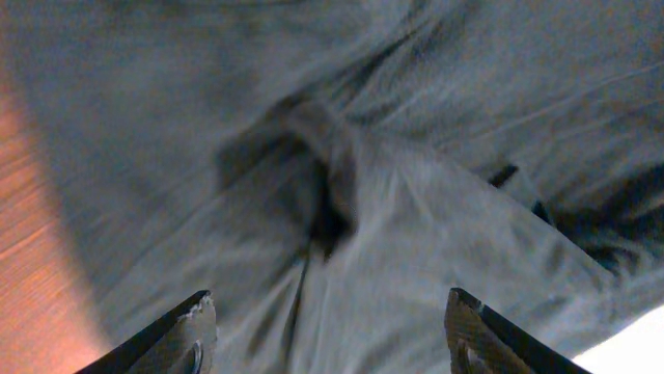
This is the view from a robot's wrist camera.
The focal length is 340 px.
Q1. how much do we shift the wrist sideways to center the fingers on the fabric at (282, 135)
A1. left by 2 cm

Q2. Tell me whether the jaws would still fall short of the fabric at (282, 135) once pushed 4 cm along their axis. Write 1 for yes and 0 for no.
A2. 1

